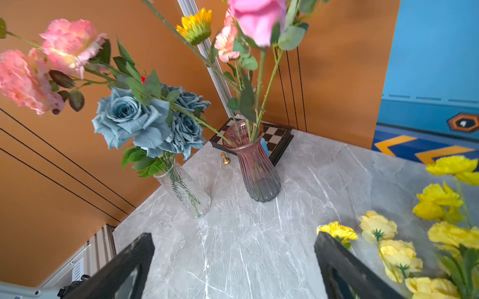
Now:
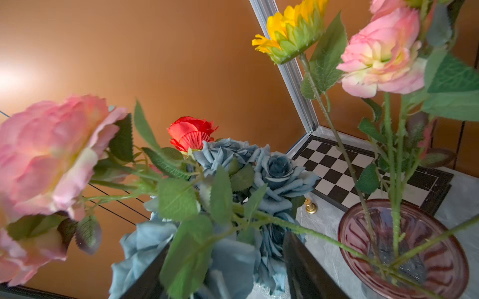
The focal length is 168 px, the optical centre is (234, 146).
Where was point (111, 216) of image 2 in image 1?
[38, 178]
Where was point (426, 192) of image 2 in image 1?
[281, 137]
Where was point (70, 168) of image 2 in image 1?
[88, 46]
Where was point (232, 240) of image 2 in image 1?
[159, 100]
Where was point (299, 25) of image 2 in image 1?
[196, 24]
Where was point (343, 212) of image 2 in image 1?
hidden
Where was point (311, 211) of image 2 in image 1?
[226, 161]
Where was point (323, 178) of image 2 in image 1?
hidden
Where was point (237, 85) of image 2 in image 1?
[173, 72]
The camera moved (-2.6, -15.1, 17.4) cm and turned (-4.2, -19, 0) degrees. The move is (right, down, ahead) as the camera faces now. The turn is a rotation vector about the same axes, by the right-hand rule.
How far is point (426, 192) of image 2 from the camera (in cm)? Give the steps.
In image 1: (281, 137)
Lens distortion: small
Without the rotation = (281, 137) rotated by (4.2, 19, 0) degrees = (351, 122)
Shift in x = 351 - 426 = -75 px
Pixels from centre = 351 - 234 = 117 px
Depth = (focal length * move right - pixels from centre * move ahead) / shift = (168 * (-2.6) - 117 * 17.4) / (-75) = (-436.8 - 2035.8) / (-75) = -2472.6 / (-75) = 33.0 cm
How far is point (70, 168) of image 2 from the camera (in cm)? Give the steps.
In image 1: (88, 46)
Lens distortion: small, but non-square pixels can throw off triangulation
Depth ~ 8.8 cm
